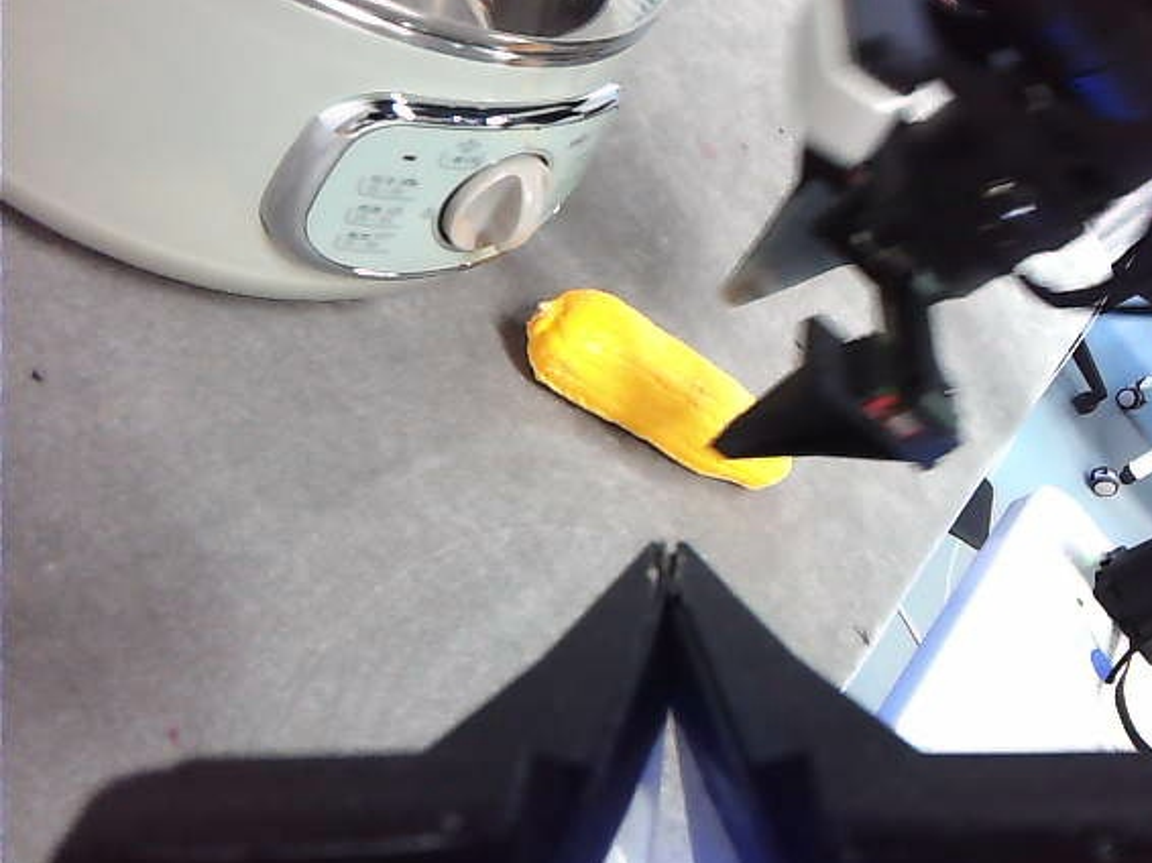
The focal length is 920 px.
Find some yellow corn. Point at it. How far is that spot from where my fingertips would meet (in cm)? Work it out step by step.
Where the fingertips would meet: at (666, 574), depth ~ 13.3 cm
Yellow corn: at (599, 351), depth ~ 37.0 cm
Forward = object depth - fingertip depth = 37.0 - 13.3 = 23.7 cm
Right of the fingertips ~ -2.7 cm
Down from the fingertips ~ -4.2 cm
Total distance = sqrt(forward**2 + right**2 + down**2) = sqrt(23.7**2 + (-2.7)**2 + (-4.2)**2) = 24.2 cm
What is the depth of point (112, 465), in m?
0.273
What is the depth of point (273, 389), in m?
0.314
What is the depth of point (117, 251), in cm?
27.8
